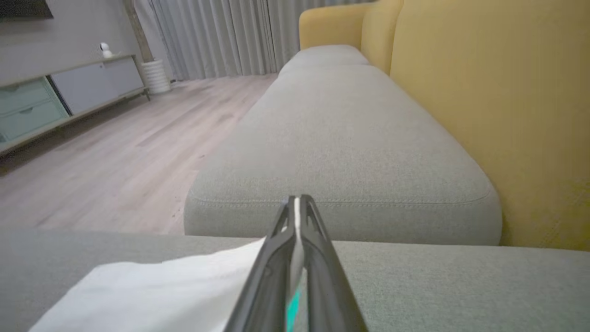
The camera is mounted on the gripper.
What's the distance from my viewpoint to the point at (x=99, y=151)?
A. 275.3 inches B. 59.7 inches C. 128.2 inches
B
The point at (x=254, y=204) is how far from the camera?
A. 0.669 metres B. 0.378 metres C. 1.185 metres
B
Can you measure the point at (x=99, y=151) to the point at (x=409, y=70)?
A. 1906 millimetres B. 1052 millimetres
A
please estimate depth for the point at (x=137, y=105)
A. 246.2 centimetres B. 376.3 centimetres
A
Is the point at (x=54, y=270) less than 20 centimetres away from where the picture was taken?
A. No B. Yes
A
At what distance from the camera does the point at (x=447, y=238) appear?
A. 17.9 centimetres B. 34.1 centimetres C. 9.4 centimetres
B
